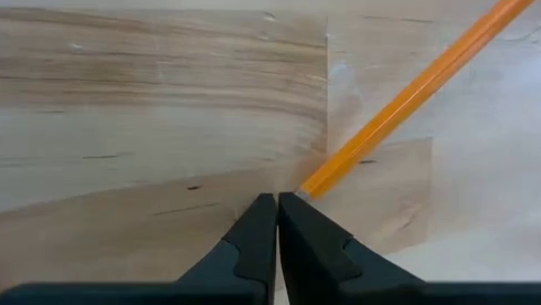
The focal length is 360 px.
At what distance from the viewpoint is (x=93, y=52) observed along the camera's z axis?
0.080 metres

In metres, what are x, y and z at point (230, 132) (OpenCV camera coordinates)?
(-0.011, -0.006, 0.099)

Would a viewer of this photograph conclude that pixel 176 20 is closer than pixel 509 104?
Yes

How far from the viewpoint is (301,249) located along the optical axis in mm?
75

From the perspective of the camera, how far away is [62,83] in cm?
7.9

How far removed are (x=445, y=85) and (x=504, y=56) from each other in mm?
29

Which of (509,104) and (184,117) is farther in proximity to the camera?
(509,104)

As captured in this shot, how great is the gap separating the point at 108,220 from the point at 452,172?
0.123 m

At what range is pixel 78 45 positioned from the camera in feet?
0.258

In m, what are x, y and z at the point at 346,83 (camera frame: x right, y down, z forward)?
(0.023, -0.021, 0.112)

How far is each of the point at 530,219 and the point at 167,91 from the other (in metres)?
0.171

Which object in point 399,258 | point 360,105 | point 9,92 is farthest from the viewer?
point 399,258

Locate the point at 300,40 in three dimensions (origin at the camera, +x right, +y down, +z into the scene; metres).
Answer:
(0.008, -0.032, 0.102)

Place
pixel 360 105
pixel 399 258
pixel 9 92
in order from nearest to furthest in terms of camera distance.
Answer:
pixel 9 92
pixel 360 105
pixel 399 258

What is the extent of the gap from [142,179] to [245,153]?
0.096ft

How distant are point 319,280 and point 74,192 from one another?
62 millimetres

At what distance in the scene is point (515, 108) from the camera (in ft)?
0.481

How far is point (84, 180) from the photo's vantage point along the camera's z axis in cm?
8.5

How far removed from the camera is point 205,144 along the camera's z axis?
0.319 ft

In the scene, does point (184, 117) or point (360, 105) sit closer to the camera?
point (184, 117)

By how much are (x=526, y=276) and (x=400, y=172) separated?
10.7 centimetres

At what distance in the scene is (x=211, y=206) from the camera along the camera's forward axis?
0.101m

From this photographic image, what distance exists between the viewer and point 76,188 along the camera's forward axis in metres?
0.085
